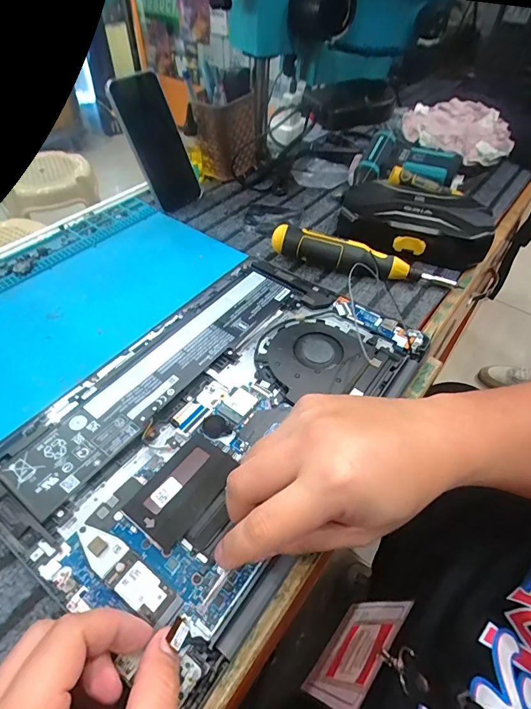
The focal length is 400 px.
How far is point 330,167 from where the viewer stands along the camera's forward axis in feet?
2.16

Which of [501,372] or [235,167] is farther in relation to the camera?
[501,372]

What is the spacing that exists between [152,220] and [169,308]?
7.35 inches

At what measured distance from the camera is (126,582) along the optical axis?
0.25 meters

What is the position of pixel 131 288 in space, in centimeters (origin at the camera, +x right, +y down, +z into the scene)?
(-15.4, -7.6, 45.9)

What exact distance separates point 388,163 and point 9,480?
0.62 metres

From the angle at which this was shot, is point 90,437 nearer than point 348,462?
No

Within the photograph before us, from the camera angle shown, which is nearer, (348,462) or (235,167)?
(348,462)

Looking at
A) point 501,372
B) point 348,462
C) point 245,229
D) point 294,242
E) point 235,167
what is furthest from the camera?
point 501,372

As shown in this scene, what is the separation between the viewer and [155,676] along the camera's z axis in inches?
7.90

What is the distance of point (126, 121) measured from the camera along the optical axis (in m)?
0.50

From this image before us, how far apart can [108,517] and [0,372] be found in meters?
0.20

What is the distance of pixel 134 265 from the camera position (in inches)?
19.21

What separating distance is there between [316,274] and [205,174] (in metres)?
0.29

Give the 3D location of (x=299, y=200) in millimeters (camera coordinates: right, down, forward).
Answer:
(51, -231, 603)

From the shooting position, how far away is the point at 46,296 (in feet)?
1.45

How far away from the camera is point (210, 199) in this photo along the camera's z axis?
59.8 centimetres

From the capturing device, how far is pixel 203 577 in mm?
256

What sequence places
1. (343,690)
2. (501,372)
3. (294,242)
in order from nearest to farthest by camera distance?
(343,690), (294,242), (501,372)

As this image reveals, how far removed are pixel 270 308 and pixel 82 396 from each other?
19.9 centimetres

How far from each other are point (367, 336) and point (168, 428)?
0.690ft

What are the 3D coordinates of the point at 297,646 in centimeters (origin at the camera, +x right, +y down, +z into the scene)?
(3.2, 29.7, 40.8)

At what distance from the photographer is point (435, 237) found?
481 mm
